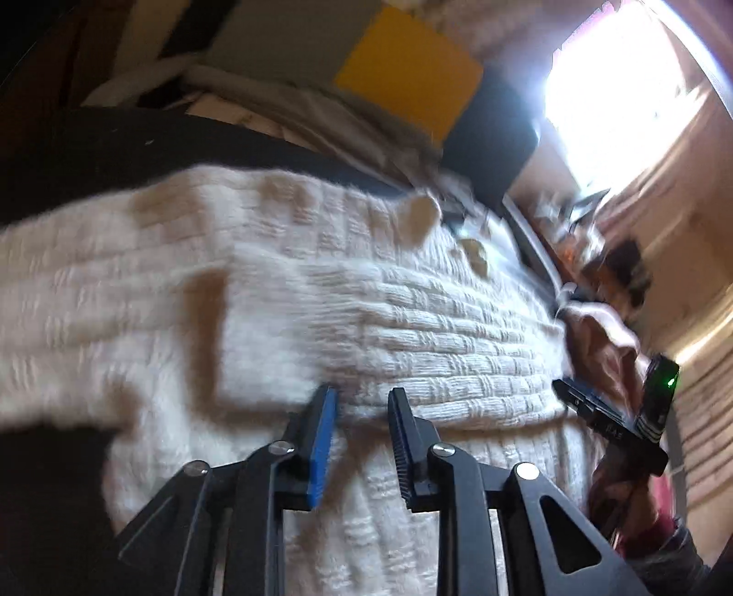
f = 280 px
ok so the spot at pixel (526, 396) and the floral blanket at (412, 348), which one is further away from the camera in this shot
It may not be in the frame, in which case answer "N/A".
N/A
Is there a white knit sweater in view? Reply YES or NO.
YES
